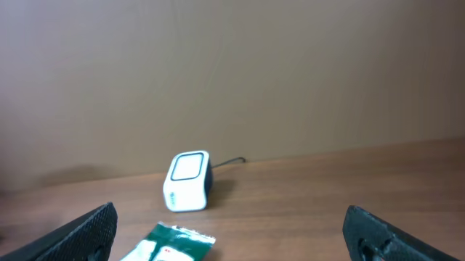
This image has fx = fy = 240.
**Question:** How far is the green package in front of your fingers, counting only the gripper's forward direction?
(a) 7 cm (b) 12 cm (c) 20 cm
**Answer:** (c) 20 cm

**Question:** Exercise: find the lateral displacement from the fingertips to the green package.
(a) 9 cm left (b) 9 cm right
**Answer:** (a) 9 cm left

